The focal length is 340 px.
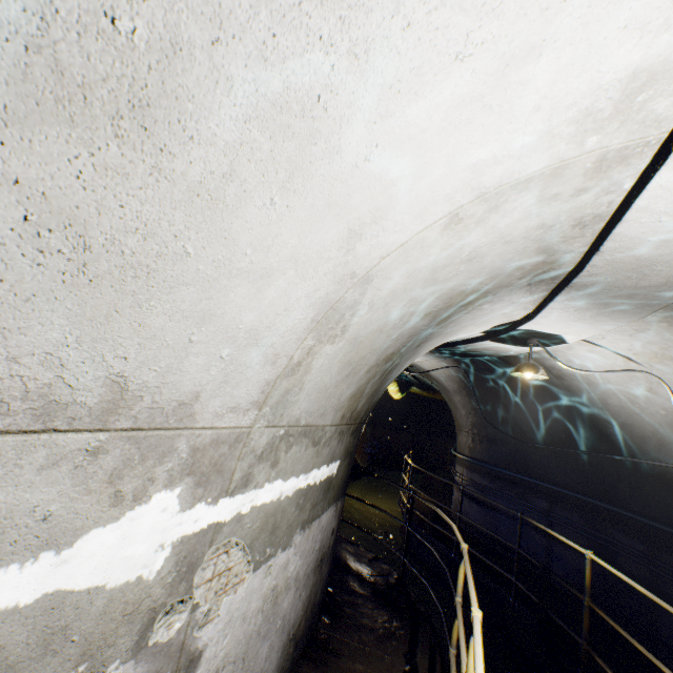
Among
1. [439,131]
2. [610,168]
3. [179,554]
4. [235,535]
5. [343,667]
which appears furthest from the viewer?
[343,667]

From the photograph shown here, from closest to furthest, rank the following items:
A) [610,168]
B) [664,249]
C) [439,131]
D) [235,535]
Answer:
[439,131], [610,168], [235,535], [664,249]

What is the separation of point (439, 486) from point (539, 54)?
50.8ft

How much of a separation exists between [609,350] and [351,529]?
25.9ft

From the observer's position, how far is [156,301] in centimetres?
103

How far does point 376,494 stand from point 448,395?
21.5 ft

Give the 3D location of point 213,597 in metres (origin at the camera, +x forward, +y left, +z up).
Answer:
(1.86, 0.68, -1.45)

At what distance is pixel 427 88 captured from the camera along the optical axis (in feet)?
3.48

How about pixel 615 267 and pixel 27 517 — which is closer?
pixel 27 517

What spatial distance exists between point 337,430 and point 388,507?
10623 millimetres

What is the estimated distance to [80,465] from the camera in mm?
1055

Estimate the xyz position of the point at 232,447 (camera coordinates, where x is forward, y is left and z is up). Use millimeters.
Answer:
(1741, 536, -574)

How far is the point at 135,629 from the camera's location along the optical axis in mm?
1398

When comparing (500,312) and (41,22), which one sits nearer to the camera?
(41,22)

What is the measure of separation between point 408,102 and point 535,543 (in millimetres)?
8005

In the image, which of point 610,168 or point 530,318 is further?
point 530,318

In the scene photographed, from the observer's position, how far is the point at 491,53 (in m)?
1.03

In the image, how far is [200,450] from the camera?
1527 mm

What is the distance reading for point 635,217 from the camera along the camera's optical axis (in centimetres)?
185

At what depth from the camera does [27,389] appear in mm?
861

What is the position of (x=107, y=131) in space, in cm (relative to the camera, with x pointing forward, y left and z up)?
(71, 48, 43)

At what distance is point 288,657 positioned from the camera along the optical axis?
118 inches

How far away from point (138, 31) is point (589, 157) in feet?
6.06
